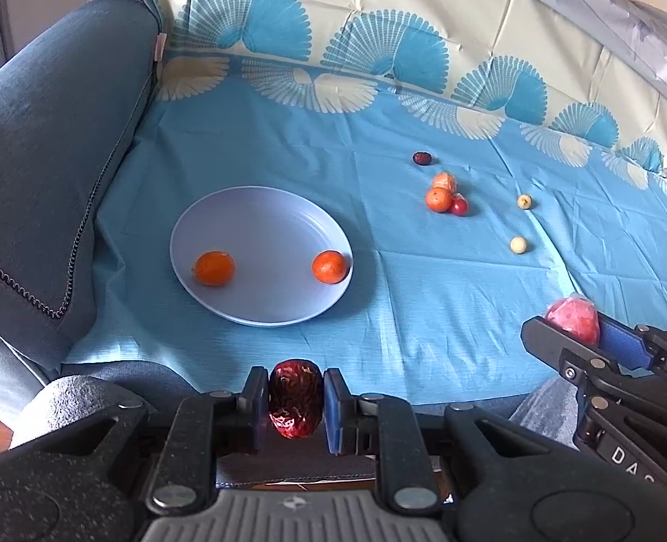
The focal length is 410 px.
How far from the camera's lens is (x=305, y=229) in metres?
0.48

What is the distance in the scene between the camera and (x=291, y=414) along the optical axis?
0.430ft

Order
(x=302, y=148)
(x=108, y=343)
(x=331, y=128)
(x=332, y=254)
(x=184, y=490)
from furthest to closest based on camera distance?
(x=331, y=128), (x=302, y=148), (x=332, y=254), (x=108, y=343), (x=184, y=490)

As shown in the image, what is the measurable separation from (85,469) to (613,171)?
1190 mm

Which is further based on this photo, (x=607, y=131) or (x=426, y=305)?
(x=607, y=131)

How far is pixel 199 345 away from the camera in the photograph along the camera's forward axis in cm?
36.3

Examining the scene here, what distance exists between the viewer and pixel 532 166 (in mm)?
755

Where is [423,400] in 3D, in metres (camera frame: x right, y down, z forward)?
(0.092, 0.129, 0.391)

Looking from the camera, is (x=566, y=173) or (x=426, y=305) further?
(x=566, y=173)

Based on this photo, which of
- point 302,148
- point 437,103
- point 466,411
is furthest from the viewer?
point 437,103

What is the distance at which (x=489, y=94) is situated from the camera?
81.9 cm

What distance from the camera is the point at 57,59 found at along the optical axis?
36.5 cm

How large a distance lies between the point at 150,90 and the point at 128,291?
0.44 m

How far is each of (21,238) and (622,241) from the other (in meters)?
0.95

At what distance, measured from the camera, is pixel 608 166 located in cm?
89.0

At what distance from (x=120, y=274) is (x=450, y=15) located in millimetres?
765

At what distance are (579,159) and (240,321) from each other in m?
0.90

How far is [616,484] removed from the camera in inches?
2.17

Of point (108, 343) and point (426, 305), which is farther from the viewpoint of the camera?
point (426, 305)

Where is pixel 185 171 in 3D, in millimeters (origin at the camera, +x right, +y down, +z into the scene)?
(-195, -133, 509)

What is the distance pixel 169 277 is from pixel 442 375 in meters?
0.30

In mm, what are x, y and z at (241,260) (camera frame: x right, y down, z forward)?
(-99, -12, 434)

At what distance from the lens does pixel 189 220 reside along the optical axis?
1.403ft
